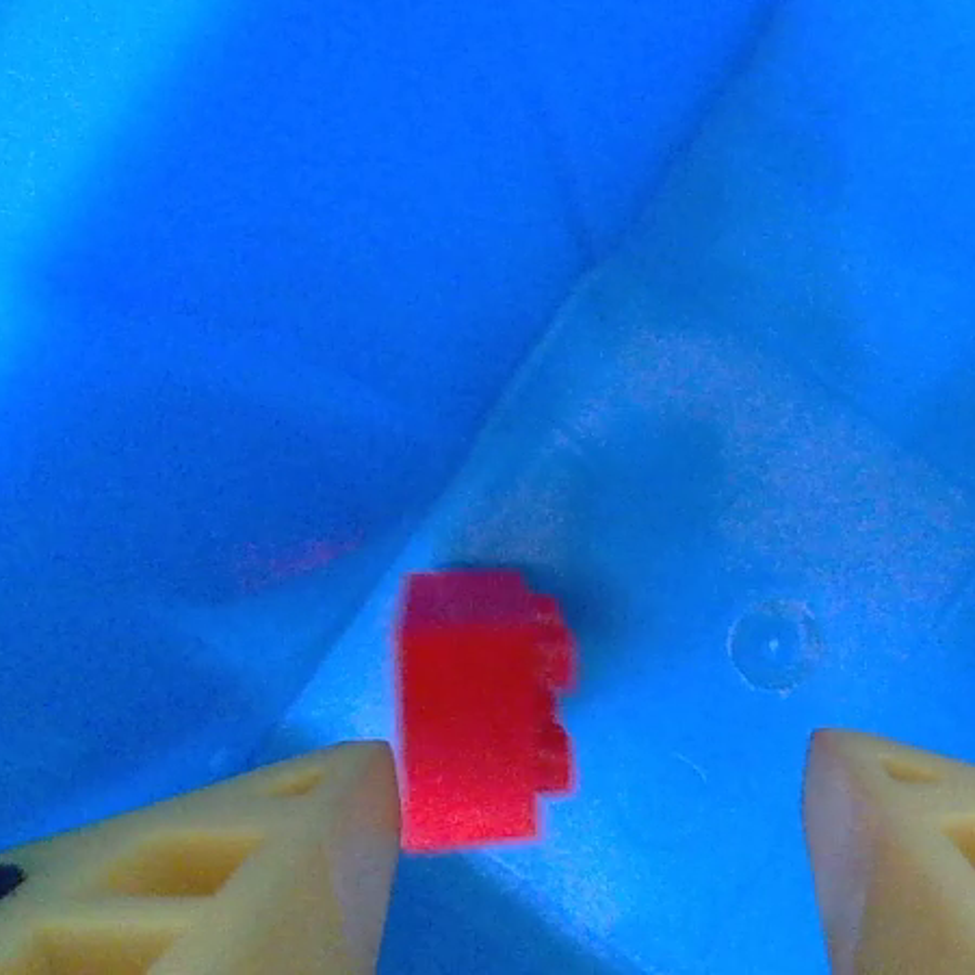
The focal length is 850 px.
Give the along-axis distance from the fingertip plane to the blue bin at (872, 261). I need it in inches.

3.0 inches

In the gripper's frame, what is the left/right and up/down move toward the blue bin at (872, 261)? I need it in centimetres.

4.8 centimetres to the right and 4.0 centimetres up

